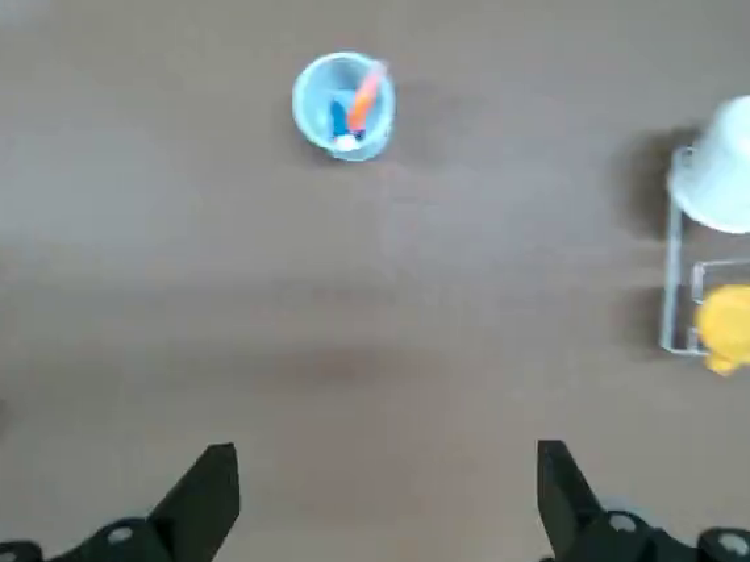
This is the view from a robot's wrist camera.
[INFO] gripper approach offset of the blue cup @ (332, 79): 14.8 in
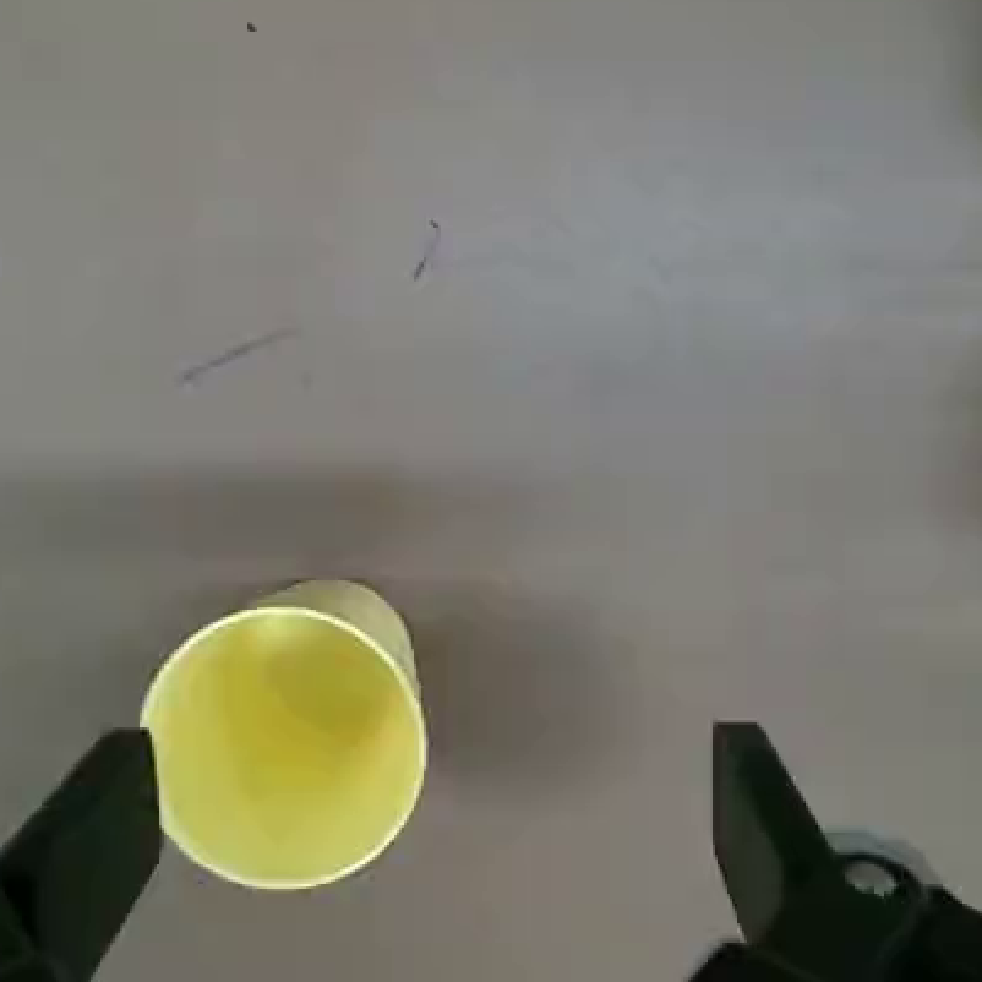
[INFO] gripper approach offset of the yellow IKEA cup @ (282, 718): 6.1 in
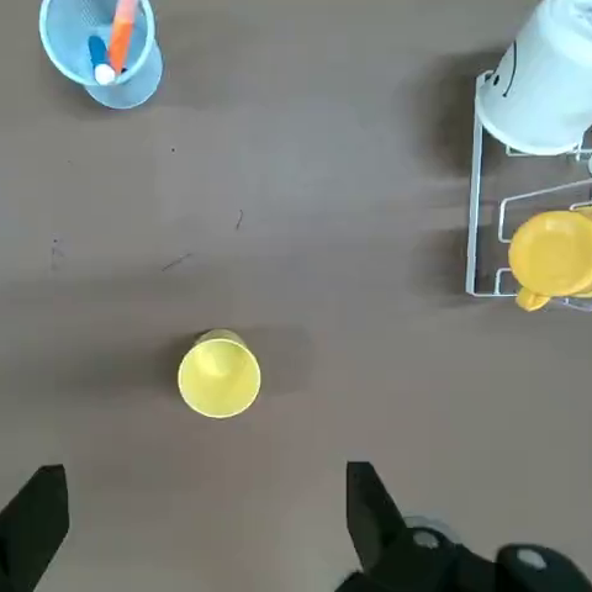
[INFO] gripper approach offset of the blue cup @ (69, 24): 10.9 in
